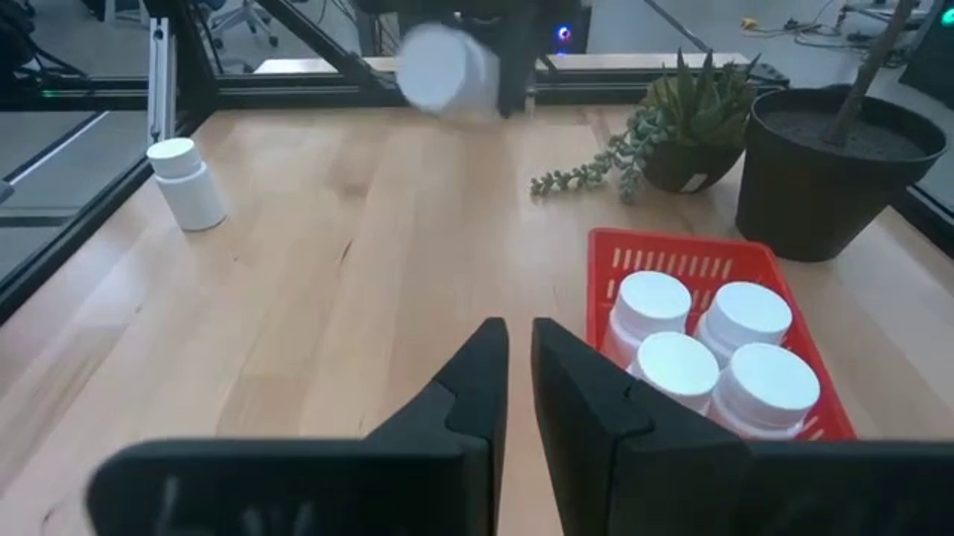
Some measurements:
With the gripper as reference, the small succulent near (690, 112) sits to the right.
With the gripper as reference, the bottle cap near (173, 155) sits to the left.
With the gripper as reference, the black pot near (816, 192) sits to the right.
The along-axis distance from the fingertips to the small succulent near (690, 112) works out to 32 cm.
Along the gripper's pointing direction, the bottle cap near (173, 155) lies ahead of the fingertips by 29 cm.
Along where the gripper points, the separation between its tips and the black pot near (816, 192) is 23 cm.
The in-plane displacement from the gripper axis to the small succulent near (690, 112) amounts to 16 cm right and 4 cm up.
